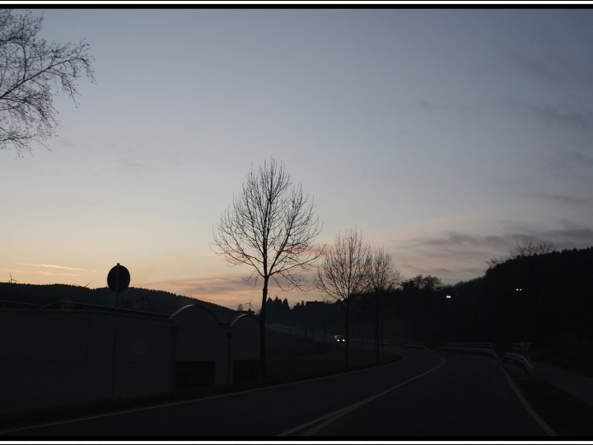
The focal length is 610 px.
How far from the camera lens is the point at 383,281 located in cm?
6630

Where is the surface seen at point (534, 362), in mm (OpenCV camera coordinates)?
(13555, 7965, 34824)

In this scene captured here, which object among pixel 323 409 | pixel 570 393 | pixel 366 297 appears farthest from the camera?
pixel 366 297

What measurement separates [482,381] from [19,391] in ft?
66.7

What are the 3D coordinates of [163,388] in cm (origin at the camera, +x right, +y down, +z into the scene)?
(-610, 761, 2790)

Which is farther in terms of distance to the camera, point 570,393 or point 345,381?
point 345,381

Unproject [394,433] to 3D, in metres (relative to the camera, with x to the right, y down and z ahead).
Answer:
(1.75, 3.80, 10.96)

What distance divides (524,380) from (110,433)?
26.3m

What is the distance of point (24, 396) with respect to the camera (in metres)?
22.4

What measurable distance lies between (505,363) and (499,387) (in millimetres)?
26933

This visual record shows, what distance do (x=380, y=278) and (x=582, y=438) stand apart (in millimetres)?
54663

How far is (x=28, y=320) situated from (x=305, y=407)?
13.1 meters

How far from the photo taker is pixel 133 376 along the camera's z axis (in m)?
25.5

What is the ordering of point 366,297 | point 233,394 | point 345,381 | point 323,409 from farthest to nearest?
point 366,297 → point 345,381 → point 233,394 → point 323,409

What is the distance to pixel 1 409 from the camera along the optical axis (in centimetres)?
2222

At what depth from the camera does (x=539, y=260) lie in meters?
78.2

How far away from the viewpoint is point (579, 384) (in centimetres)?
2049

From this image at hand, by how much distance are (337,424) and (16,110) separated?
1219 cm

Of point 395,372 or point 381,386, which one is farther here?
point 395,372

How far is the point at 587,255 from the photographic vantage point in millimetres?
63509

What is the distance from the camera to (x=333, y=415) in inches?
528

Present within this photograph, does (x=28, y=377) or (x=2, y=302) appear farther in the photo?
(x=2, y=302)

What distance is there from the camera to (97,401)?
15.1 meters
